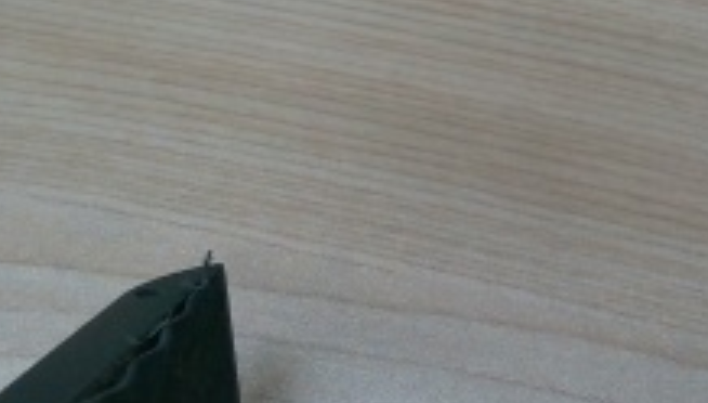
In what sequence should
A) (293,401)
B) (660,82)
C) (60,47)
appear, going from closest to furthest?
(293,401) → (660,82) → (60,47)

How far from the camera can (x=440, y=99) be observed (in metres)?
0.13

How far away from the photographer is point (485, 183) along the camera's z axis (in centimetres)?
11.6

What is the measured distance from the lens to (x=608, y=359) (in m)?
0.10

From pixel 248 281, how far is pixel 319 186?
0.02 metres

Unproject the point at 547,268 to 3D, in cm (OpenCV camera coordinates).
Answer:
(3.0, 1.0, 10.6)

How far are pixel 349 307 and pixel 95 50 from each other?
7.4 centimetres

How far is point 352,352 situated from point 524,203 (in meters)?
0.04

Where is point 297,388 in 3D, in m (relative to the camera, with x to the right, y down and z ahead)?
(-0.008, 0.027, 0.103)

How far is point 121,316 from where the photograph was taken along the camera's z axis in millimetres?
76

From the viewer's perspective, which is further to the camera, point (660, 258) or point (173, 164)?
point (173, 164)

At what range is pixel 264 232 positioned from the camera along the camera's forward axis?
11.7cm

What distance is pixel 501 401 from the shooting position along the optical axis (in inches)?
3.79

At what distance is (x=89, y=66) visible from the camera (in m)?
0.14

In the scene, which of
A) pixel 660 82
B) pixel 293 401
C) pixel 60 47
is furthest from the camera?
pixel 60 47

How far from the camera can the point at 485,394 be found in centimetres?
9.7

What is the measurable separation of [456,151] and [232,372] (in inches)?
2.08

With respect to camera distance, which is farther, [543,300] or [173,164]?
[173,164]

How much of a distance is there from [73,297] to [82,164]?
25 millimetres

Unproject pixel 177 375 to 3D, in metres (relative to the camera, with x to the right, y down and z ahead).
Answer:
(-0.018, 0.018, 0.075)

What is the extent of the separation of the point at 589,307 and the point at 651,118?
0.04 metres

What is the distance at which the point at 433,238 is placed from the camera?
0.11m

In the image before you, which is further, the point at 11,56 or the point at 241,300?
the point at 11,56
